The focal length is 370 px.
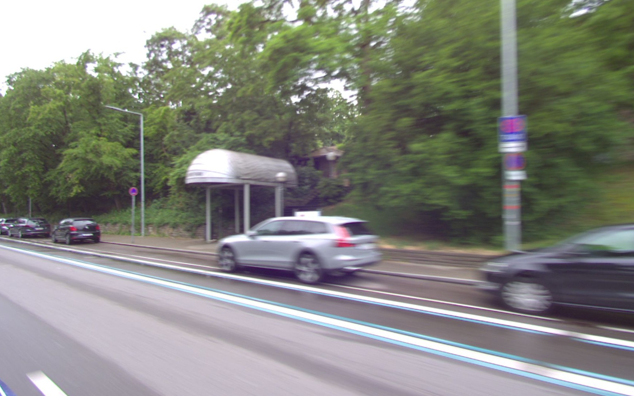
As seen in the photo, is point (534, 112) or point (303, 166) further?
point (303, 166)

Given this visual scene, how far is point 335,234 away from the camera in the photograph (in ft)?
26.7

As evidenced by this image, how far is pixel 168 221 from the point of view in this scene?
24545 mm

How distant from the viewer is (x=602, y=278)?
212 inches

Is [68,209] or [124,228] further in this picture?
[68,209]

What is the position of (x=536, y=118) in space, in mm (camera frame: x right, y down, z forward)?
(5404, -1901, 9554)

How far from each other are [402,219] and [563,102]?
24.9 feet

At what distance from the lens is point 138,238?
82.4 ft

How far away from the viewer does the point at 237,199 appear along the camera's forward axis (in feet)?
67.1

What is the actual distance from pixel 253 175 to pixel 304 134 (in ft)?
30.7

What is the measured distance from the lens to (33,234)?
84.3 feet

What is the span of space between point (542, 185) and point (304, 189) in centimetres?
1617

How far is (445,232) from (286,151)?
1444 cm

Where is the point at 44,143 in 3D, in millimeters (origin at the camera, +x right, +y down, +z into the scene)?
(-24021, -4718, 31998)

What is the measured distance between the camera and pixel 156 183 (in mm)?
30317

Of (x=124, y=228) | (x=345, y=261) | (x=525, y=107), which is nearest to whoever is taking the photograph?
(x=345, y=261)

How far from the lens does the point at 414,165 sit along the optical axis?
36.4ft

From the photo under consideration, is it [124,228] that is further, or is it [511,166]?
[124,228]

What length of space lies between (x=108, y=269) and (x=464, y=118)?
36.6ft

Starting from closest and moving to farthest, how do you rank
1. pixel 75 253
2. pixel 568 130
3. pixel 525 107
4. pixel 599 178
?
pixel 568 130, pixel 525 107, pixel 599 178, pixel 75 253

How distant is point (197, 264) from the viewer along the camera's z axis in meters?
12.1

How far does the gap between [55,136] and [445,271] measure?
37.1m

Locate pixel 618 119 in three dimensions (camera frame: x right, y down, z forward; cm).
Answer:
(800, -204, 1044)
